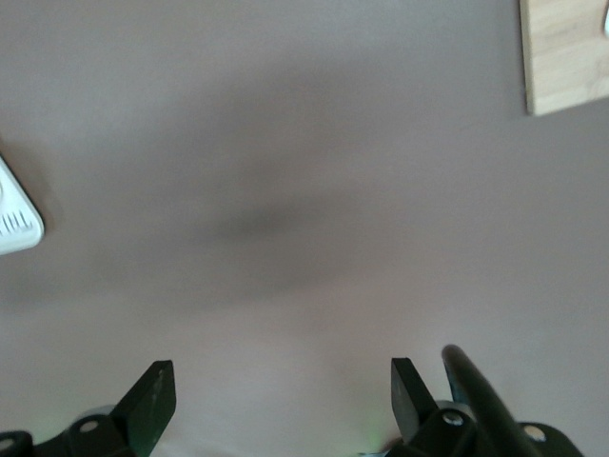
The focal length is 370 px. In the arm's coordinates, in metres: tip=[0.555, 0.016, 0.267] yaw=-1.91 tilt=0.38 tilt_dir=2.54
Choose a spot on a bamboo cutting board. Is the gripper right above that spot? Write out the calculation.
Bamboo cutting board: at (565, 43)
Where the gripper would land: (319, 169)
Offset right in the picture ≈ 0.214 m
Offset up in the picture ≈ 0.124 m
Picture right, in the arm's axes = (cos(yaw), sin(yaw)) = (cos(-1.91), sin(-1.91)) = (-0.333, -0.943)
Picture up, in the arm's axes = (-sin(yaw), cos(yaw)) = (0.943, -0.333)
Move = offset right × picture right + offset up × picture up = 0.214 × (-0.333, -0.943) + 0.124 × (0.943, -0.333) = (0.046, -0.243) m
Goal = tip + move = (0.555, 0.016) + (0.046, -0.243) = (0.601, -0.227) m
Distance to move = √(0.046² + (-0.243)²) = 0.247 m
Lined up (within 0.02 m)? 0.247 ≥ 0.02, so no
